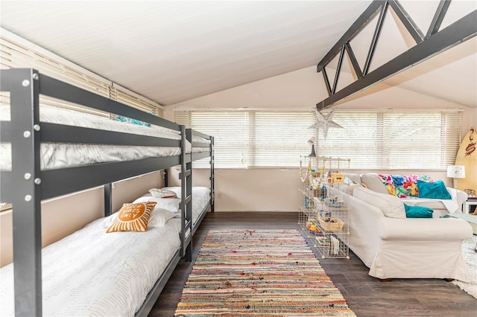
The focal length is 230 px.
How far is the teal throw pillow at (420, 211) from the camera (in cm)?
233.8
